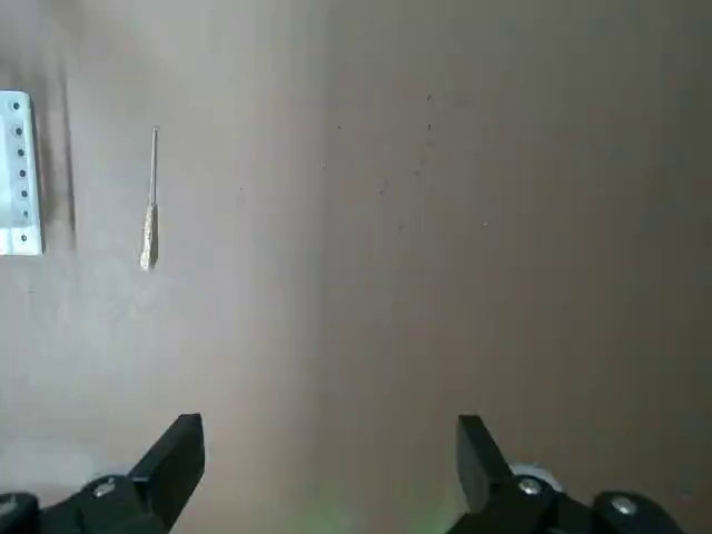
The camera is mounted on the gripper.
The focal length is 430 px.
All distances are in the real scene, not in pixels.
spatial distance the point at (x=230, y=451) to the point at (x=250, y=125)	48 cm
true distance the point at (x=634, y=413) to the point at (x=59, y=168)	88 cm
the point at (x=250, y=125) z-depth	57 cm
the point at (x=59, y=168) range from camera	59 cm
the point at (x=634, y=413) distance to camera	61 cm
